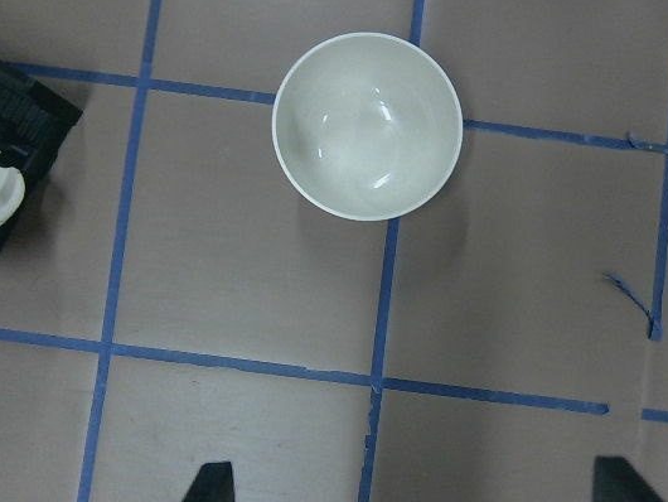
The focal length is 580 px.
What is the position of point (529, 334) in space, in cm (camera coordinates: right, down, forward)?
(17.7, 7.6, 51.9)

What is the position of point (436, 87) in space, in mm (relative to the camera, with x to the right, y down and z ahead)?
(86, -137, 489)

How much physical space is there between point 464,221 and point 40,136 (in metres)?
0.381

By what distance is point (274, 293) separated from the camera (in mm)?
526

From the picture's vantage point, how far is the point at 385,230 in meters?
0.530

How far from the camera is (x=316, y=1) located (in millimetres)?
549

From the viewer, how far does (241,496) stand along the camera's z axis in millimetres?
511

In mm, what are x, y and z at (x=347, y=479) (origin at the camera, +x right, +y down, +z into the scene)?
(12, 202, 511)

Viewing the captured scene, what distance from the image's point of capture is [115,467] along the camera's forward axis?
0.515 m

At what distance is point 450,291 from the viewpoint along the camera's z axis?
524 millimetres

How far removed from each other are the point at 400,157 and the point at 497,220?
10.6 centimetres

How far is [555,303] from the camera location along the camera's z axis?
52.1 cm

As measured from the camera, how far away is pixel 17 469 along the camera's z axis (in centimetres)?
51.6

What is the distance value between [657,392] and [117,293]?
19.38 inches

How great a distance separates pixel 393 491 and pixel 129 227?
332mm

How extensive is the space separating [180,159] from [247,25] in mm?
138

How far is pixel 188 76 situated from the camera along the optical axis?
0.545 m

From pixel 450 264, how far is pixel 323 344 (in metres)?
0.136
